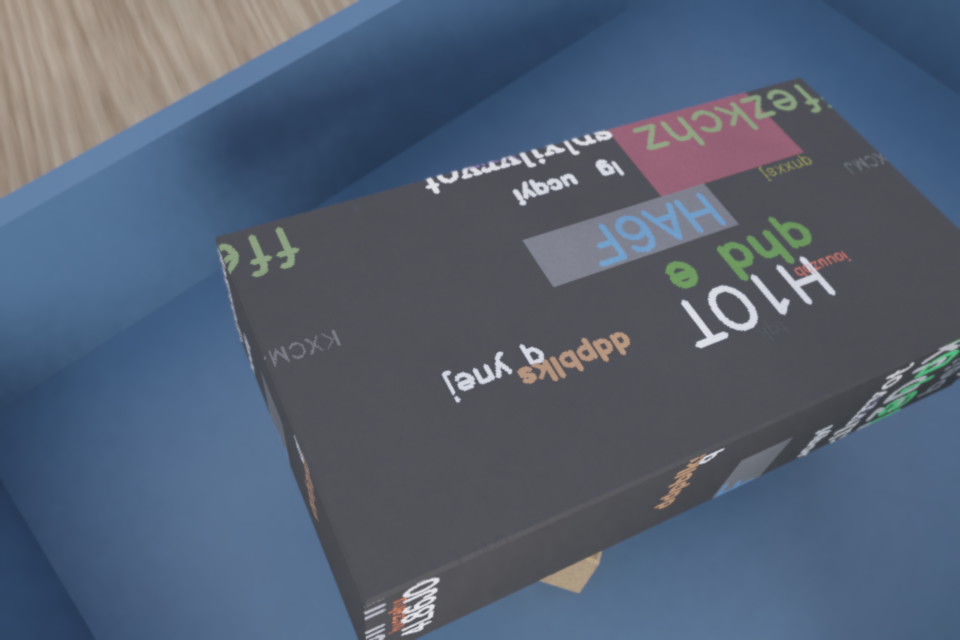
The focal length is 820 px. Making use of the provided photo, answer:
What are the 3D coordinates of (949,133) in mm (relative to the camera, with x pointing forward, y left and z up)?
(339, -193, 77)

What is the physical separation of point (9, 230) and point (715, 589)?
0.759ft

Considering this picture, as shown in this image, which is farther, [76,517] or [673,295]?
[76,517]

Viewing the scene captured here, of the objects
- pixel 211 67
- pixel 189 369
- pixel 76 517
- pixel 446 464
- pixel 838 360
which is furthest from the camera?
pixel 211 67

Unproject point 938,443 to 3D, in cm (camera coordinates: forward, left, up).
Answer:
(27.6, -15.4, -4.1)

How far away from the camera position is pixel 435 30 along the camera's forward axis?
29.2 centimetres

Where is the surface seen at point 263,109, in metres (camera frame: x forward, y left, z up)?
(0.262, 0.069, 0.067)

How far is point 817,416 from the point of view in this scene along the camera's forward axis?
0.619 ft

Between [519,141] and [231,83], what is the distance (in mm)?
124

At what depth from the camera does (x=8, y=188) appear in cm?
32.4

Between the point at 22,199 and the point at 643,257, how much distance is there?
6.76 inches

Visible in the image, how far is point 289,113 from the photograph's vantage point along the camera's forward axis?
0.891 ft

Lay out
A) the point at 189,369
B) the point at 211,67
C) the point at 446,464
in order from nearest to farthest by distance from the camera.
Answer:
1. the point at 446,464
2. the point at 189,369
3. the point at 211,67

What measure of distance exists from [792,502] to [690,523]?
3.5 cm

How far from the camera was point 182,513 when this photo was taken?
26.2cm

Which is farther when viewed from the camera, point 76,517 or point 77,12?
point 77,12

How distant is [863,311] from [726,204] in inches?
1.67

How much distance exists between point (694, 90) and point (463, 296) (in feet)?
0.687

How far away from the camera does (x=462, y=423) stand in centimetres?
16.7

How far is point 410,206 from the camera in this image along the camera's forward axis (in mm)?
201

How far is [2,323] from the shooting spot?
0.252 metres

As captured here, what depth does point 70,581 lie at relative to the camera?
9.93 inches
